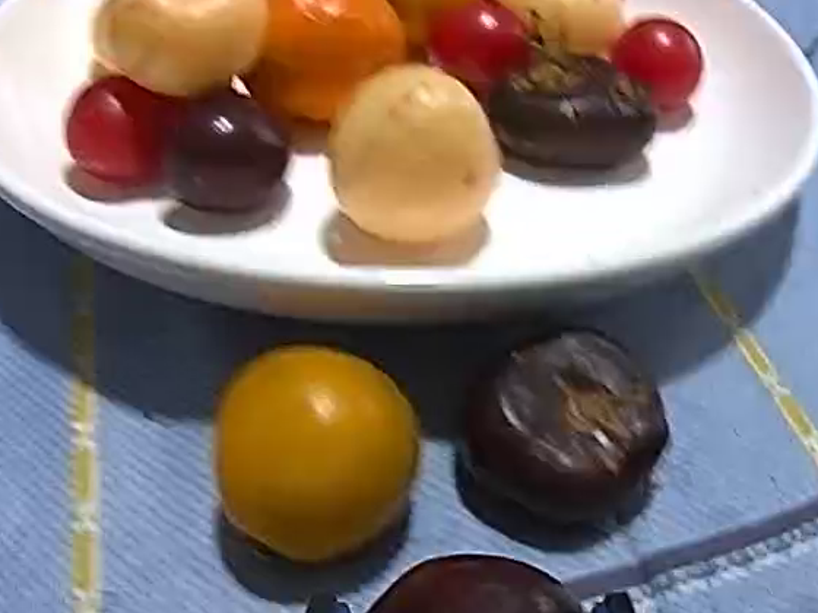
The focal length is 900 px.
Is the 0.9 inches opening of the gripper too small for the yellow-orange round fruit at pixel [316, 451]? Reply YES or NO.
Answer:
YES
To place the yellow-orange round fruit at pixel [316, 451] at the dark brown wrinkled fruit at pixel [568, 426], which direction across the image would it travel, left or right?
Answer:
right
